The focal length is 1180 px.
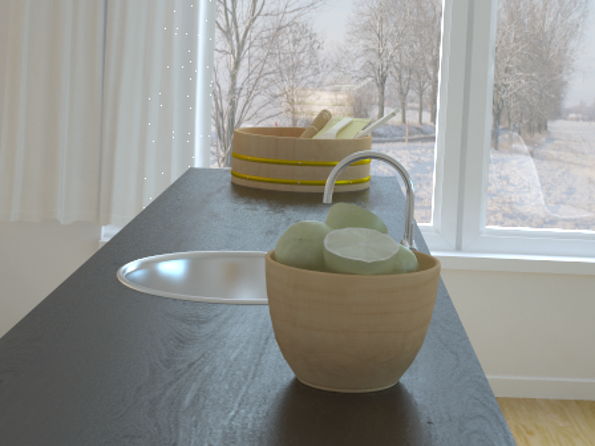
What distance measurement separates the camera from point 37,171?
444cm

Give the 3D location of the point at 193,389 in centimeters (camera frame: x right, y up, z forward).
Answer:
(-11, -18, 135)

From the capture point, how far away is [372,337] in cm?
131

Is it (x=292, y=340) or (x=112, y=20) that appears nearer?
(x=292, y=340)

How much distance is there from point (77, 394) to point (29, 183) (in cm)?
323

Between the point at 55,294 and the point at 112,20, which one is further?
the point at 112,20

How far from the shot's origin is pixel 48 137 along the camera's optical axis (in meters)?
4.41

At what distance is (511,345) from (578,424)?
416 mm

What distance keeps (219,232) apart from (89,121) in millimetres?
2173

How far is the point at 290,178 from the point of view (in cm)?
303

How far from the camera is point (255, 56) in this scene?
4.52 m

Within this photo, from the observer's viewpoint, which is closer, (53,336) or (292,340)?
(292,340)

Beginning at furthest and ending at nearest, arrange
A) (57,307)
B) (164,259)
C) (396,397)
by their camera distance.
(164,259)
(57,307)
(396,397)

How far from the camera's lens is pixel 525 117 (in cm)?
453

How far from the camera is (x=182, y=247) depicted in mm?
2197

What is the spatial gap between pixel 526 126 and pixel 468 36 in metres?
0.42

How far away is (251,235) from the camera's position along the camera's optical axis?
7.72 ft

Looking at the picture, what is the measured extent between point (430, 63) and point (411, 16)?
197mm

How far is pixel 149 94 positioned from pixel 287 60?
55cm

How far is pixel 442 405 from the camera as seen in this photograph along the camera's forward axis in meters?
1.32

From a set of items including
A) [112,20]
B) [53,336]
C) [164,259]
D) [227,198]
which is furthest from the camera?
[112,20]

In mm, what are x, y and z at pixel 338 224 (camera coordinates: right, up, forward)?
(49, -2, 1423)

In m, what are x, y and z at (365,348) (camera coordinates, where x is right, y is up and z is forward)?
(0.08, -0.14, 1.31)
